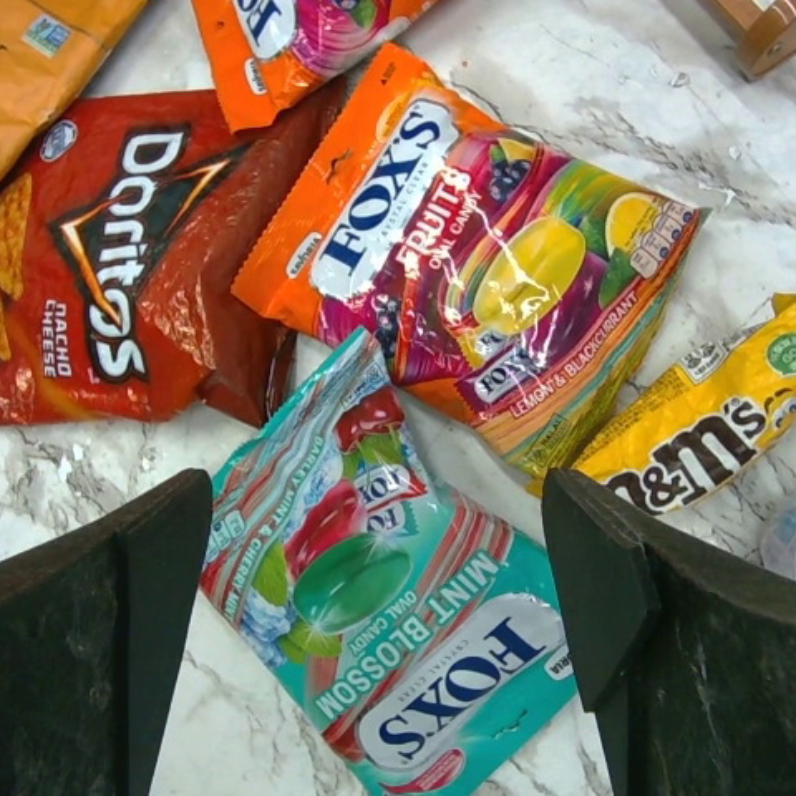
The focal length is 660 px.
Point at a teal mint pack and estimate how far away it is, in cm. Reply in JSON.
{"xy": [397, 606], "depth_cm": 24.4}
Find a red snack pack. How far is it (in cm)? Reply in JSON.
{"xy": [80, 305], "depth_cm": 29.5}
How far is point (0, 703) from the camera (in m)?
0.070
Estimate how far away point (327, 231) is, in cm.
28.4
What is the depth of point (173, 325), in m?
0.278
